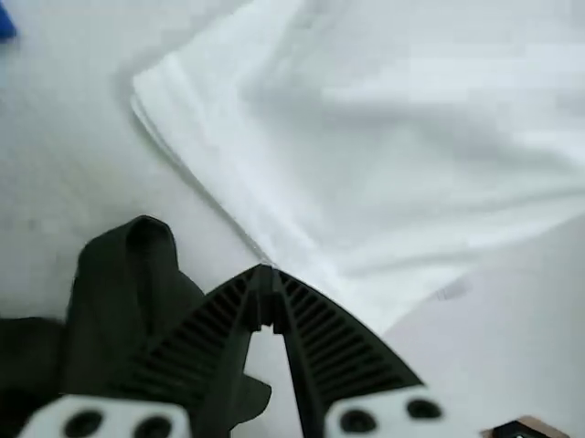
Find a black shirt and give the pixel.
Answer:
(120, 302)

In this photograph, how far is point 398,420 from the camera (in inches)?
2.83

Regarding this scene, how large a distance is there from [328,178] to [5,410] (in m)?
0.171

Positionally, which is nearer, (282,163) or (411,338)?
(282,163)

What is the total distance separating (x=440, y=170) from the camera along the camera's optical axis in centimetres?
17.7

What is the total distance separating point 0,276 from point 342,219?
0.528 feet

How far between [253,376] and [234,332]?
0.135m

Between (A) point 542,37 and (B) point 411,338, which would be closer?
(A) point 542,37

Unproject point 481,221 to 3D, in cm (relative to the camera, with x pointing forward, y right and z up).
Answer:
(18.7, 8.5, -0.1)

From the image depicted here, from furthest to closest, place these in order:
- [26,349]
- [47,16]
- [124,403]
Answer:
[26,349] → [47,16] → [124,403]

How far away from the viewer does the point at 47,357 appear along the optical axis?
0.593ft

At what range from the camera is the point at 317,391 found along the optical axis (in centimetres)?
8.2

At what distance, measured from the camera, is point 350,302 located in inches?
7.99

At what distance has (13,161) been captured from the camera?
0.168 meters

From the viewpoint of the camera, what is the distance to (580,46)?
0.516 ft

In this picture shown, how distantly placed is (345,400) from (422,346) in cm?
15.2

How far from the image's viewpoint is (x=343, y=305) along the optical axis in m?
0.203

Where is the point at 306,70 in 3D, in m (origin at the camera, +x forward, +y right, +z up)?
(0.156, 0.005, 0.056)
